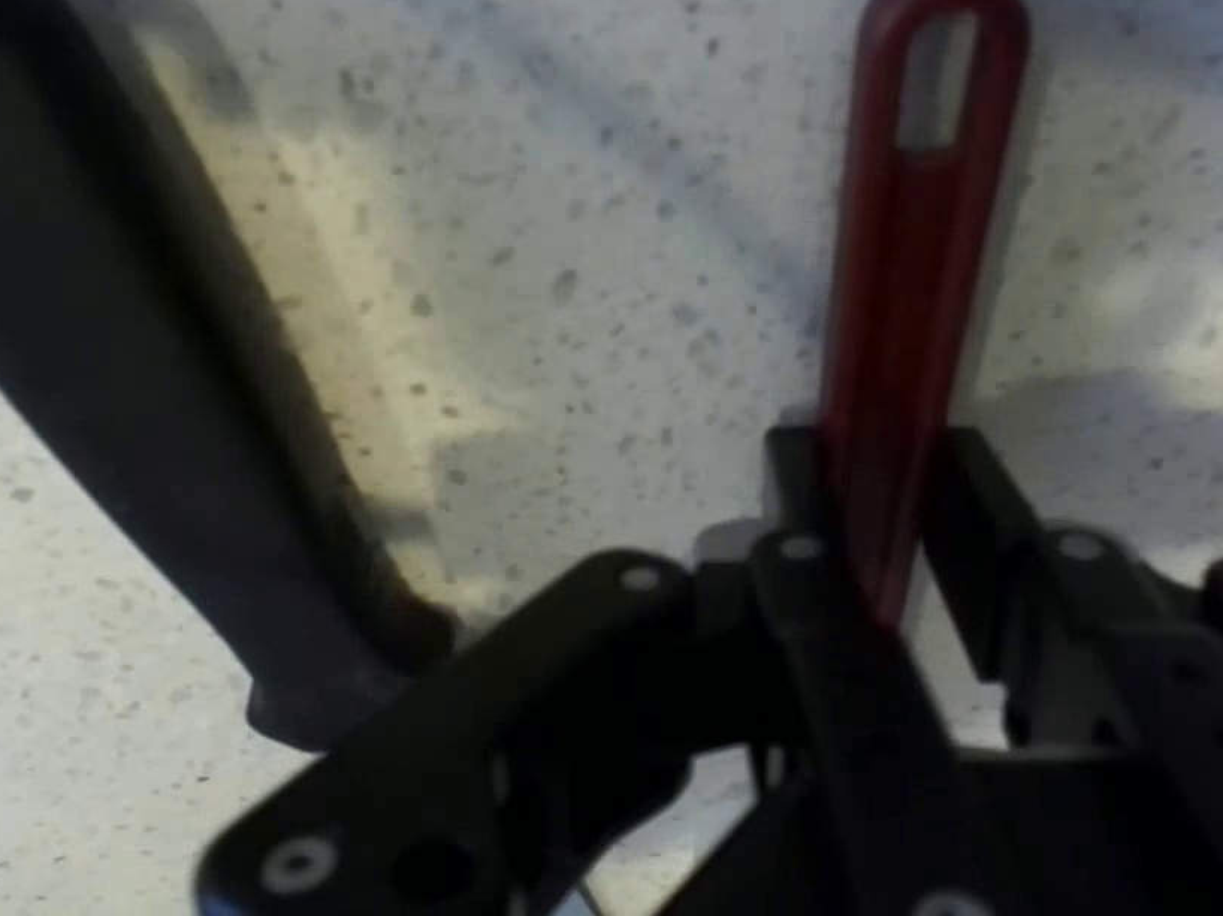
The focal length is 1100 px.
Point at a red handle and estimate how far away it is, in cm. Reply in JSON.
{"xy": [909, 287], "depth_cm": 14.4}
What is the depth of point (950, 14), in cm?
12.6
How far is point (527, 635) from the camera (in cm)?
10.9
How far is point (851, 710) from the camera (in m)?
0.092
